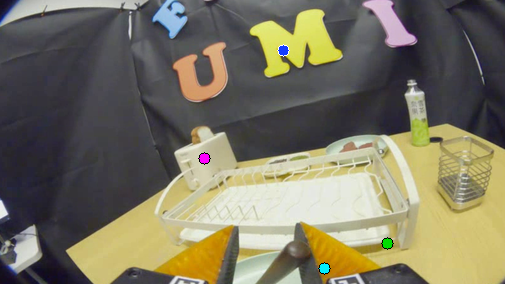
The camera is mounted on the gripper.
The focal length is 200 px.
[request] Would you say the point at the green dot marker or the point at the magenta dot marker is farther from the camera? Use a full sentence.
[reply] Between the point at the green dot marker and the point at the magenta dot marker, the greater distance from the camera belongs to the point at the magenta dot marker.
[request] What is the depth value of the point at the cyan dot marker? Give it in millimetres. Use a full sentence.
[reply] The z-distance from the camera to the point at the cyan dot marker is 78mm.
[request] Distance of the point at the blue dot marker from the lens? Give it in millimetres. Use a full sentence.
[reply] The depth of the point at the blue dot marker is 810mm.
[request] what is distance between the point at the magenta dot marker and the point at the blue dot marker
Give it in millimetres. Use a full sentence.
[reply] The point at the blue dot marker lies at a distance from the point at the magenta dot marker of about 625mm.
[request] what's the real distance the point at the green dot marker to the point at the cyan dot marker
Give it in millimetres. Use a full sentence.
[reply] Taking depth into account, the point at the green dot marker and the point at the cyan dot marker are 199mm apart.
